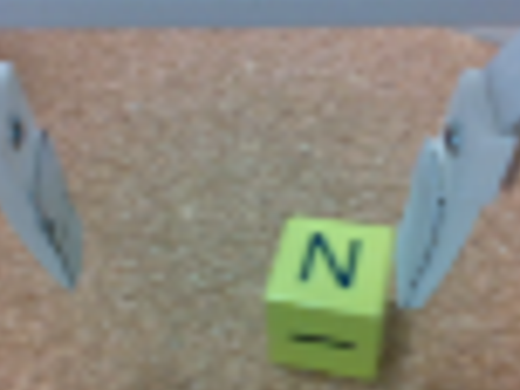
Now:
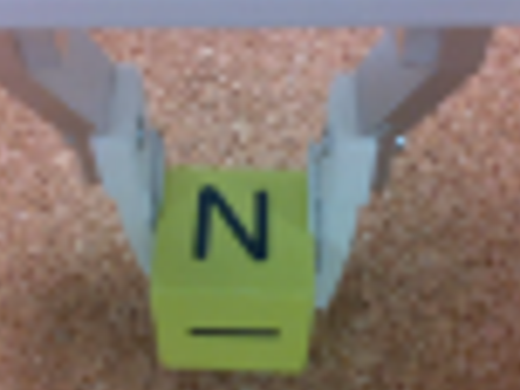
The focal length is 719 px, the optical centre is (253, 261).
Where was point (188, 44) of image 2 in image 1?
[293, 138]
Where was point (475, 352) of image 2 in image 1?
out of view
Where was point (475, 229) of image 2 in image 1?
[506, 304]
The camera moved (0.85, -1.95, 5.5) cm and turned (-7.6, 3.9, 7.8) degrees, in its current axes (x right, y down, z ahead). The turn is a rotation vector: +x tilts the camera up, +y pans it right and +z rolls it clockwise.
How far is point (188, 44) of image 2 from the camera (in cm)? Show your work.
Match in image 1: (293, 138)
Lens distortion: small
Corrected for the turn = (293, 138) rotated by (7.6, -3.9, -7.8) degrees = (220, 36)
Shift in x = 220 - 188 = 32 px
Pixels from centre = 220 - 253 = -33 px
Depth = (focal length * move right - pixels from centre * move ahead) / shift = (719 * 0.85 - (-33) * 5.5) / 32 = (611.15 - (-181.5)) / 32 = 792.65 / 32 = 24.8 cm
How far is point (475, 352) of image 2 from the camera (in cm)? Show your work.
Match in image 1: out of view, so can't triangulate
Depth ≈ 17.2 cm
